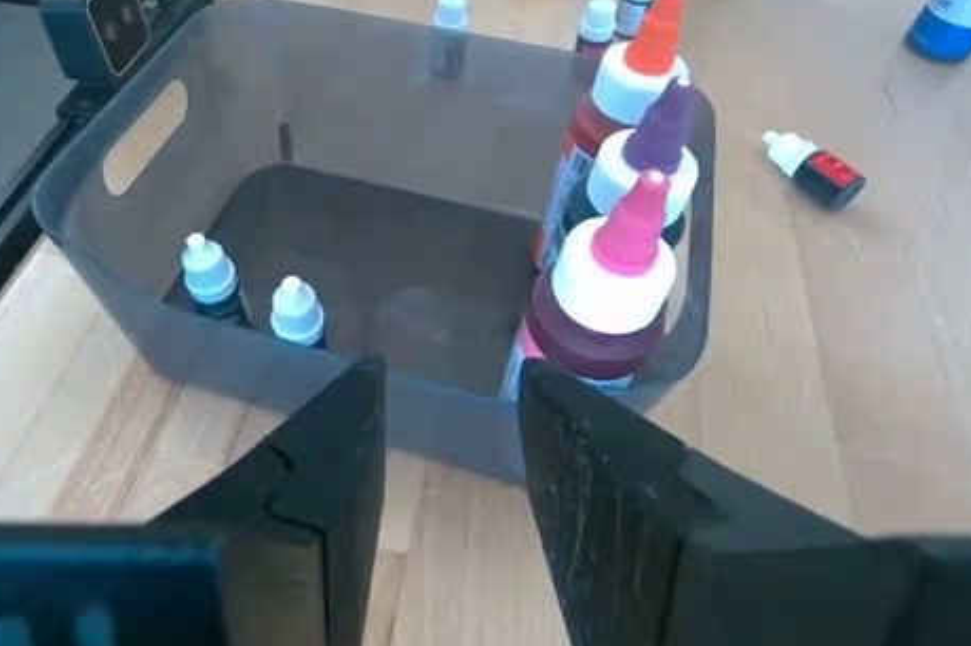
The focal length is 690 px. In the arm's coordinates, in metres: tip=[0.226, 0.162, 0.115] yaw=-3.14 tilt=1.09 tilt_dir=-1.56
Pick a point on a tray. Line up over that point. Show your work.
Tray: at (138, 140)
Going straight down, the gripper lands at: (436, 633)
Offset right in the image ≈ -0.111 m
Offset up in the image ≈ 0.160 m
Image right, in the arm's axes = (cos(yaw), sin(yaw)) = (cos(-3.14), sin(-3.14)) = (-1.000, -0.002)
Image up, in the arm's axes = (-sin(yaw), cos(yaw)) = (0.002, -1.000)
Move = offset right * image right + offset up * image up = -0.111 * (-1.000, -0.002) + 0.160 * (0.002, -1.000) = (0.111, -0.160) m
Target = tip + move = (0.226, 0.162) + (0.111, -0.160) = (0.337, 0.002) m
Distance to move = sqrt(0.111^2 + (-0.160)^2) = 0.195 m
Already lined up (within 0.02 m)? 0.195 >= 0.02, so no
